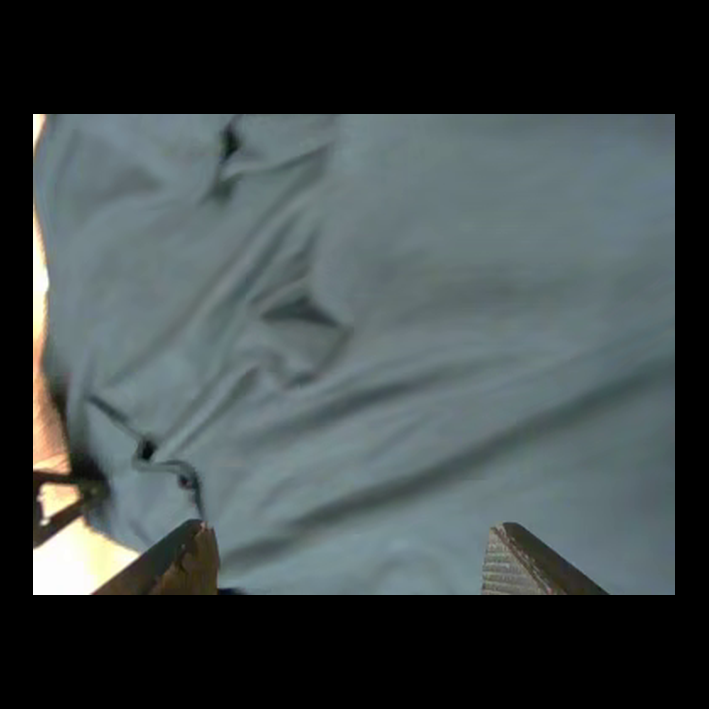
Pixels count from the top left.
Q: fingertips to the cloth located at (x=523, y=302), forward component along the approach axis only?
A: 0.151 metres
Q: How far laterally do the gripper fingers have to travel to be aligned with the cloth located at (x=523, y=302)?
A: 0.074 metres right
